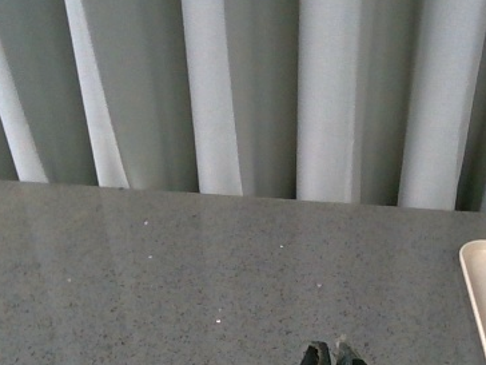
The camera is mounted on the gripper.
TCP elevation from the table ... 238 mm
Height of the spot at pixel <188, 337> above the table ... 0 mm
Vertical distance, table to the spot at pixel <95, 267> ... 0 mm
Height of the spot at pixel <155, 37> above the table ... 195 mm
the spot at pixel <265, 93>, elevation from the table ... 133 mm
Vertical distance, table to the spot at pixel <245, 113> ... 114 mm
